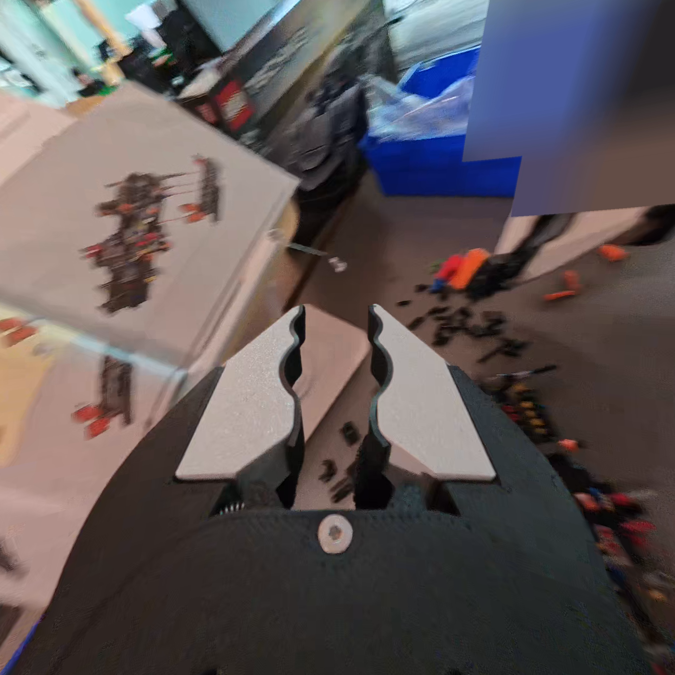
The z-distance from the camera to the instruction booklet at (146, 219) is 25.4 centimeters.
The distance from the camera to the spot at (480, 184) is 41.1 centimeters.
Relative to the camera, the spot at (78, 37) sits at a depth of 401.6 centimeters.
